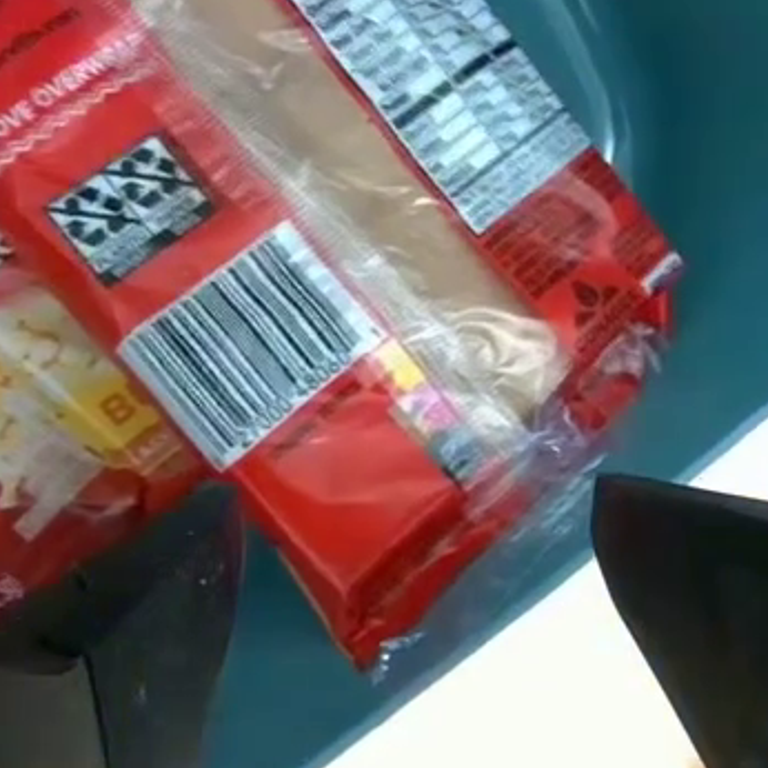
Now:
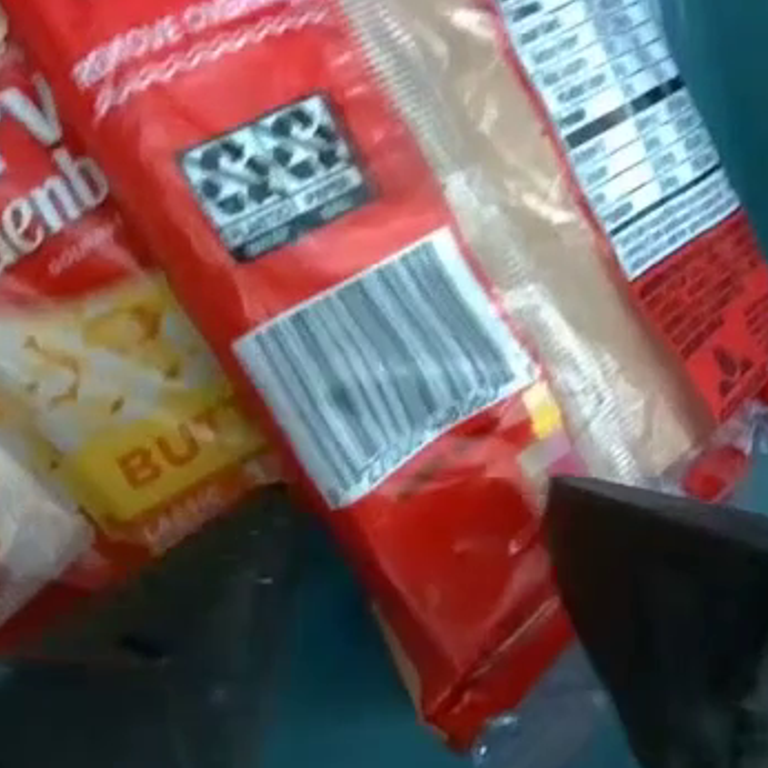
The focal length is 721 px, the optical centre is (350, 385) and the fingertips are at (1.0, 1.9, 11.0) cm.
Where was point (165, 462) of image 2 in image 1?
[136, 403]
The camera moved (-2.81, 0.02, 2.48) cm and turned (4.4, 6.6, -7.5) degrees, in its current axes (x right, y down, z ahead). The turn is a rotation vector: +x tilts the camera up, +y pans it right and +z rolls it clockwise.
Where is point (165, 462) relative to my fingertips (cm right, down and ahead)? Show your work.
Same point in image 1: (136, 403)
Lens distortion: small
With the camera's turn undone = (136, 403) rotated by (-4.4, -6.6, 7.5) degrees = (37, 425)
Disparity in x = 37 - 165 = -128 px
Pixels from centre = 37 - 350 = -313 px
Depth = (focal length × move right - pixels from centre × move ahead) / disparity = (721 × (-2.81) - (-313) × 2.48) / (-128) = (-2026.01 - (-776.24)) / (-128) = -1249.77 / (-128) = 9.8 cm
Right of the camera = (x - centre x) × depth / focal length = (165 - 350) × 9.8 / 721 = -2.5 cm
Down from the camera = (y - centre y) × depth / focal length = (462 - 385) × 9.8 / 721 = 1.0 cm
Offset = (right, down, depth) - fingertips = (-2.5, 1.0, 9.8) - (1.0, 1.9, 11.0) = (-3.5, -0.9, -1.2) cm
Would the fingertips close on that exact spot? maybe
